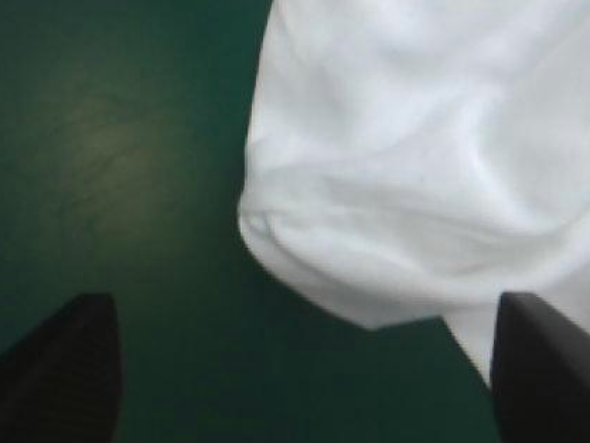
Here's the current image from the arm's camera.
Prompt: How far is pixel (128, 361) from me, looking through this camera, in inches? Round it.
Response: 8

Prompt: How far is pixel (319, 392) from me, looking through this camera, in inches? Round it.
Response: 8

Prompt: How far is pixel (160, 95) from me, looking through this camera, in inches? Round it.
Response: 7

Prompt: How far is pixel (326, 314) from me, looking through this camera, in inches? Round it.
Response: 7

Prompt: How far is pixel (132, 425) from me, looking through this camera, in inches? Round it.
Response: 8

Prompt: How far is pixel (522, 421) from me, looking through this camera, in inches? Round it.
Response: 4

